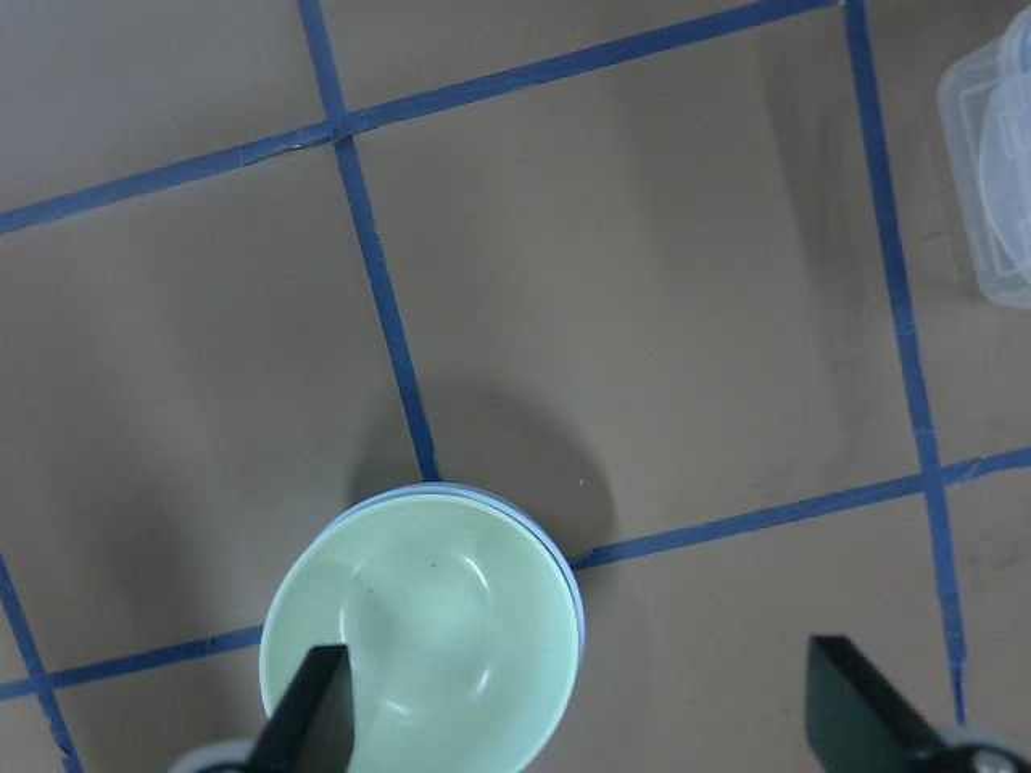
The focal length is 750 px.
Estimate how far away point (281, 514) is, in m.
0.39
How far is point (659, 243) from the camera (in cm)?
36.4
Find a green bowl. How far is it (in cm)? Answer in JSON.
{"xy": [448, 596], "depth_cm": 38.2}
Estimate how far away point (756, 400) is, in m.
0.38
